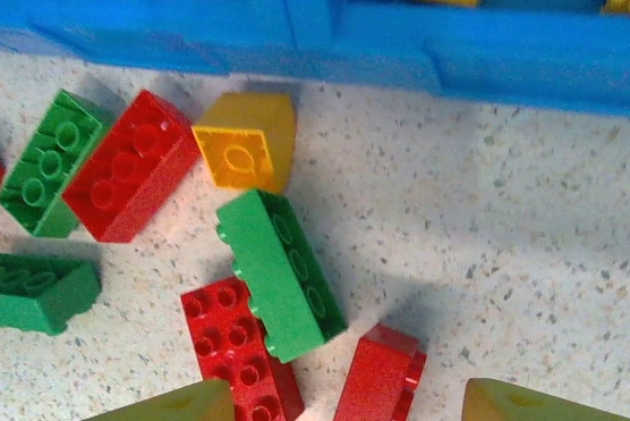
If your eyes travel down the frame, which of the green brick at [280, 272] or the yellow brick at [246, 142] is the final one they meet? The green brick.
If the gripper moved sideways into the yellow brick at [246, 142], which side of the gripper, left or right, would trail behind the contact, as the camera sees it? Right.
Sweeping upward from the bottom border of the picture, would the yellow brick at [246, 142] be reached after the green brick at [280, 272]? Yes.
